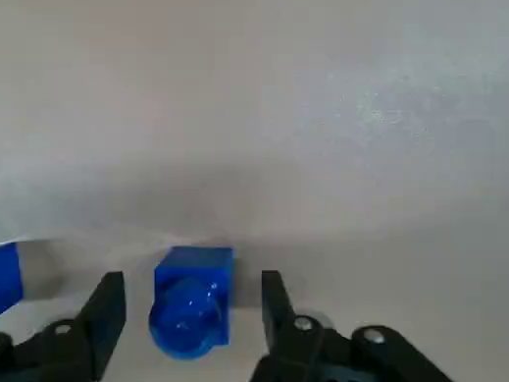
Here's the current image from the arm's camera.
TCP correction for the blue block seen at x=189, y=315 = Left 1 mm / down 7 mm.
camera depth of the blue block seen at x=189, y=315 = 143 mm.
